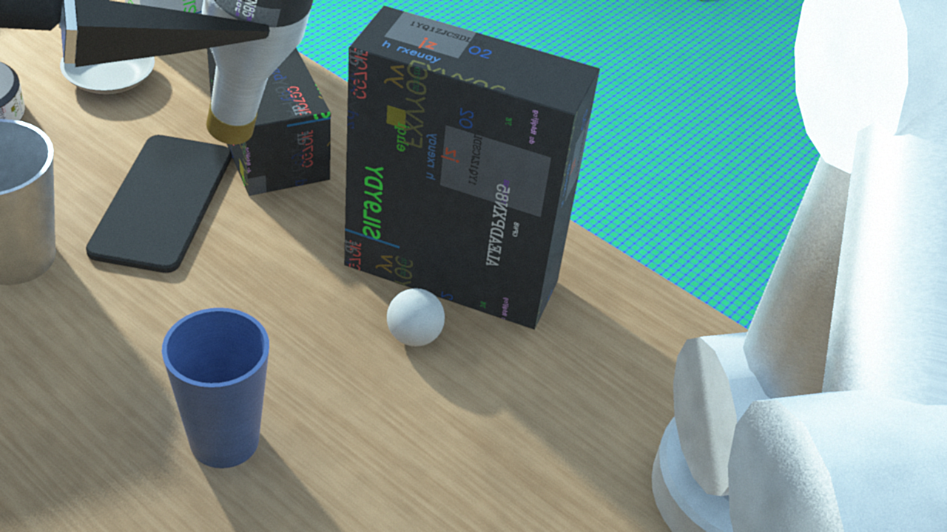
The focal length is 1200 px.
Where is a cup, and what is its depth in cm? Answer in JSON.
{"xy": [214, 359], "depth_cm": 80.2}
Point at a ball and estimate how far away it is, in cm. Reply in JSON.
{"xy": [415, 317], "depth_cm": 87.0}
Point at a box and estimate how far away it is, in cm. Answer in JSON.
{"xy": [462, 162], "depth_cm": 83.8}
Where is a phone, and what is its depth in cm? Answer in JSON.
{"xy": [160, 204], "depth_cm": 97.2}
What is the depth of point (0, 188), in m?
0.919
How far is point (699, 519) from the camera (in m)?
0.773
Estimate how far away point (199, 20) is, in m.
0.647
